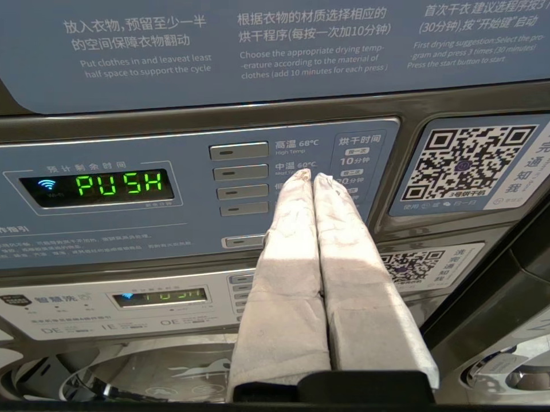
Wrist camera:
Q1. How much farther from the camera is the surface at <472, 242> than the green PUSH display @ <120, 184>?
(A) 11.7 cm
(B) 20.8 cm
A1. A

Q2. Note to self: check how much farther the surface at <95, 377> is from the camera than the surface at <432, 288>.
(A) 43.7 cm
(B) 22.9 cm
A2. B

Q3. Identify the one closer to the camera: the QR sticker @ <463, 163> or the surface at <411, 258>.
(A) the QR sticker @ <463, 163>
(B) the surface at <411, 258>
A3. A

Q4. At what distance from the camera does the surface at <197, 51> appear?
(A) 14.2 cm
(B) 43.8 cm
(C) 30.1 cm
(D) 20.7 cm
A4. A

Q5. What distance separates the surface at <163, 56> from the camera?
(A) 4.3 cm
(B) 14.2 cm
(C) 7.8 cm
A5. B

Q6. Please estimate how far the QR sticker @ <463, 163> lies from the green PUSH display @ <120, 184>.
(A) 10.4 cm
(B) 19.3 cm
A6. B

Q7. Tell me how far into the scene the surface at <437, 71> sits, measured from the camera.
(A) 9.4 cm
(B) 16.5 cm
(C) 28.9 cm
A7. B

